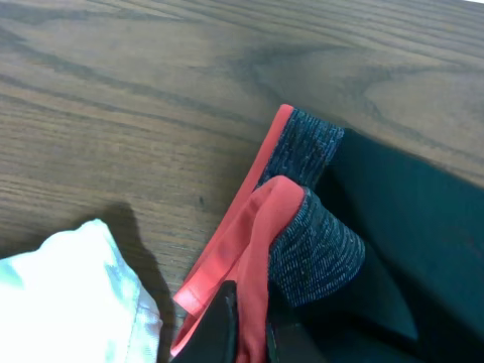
In a horizontally flipped, selfie-style version of this photo, is the white garment @ column 51, row 306 on the left or right?

Right.

To push the black fabric @ column 475, row 257 off the nearer of the photo's left and right edges, which side of it do I poke, right or left?

Left.

If the black fabric @ column 475, row 257 were pushed sideways toward the image's middle, would it go left or right?

Left.

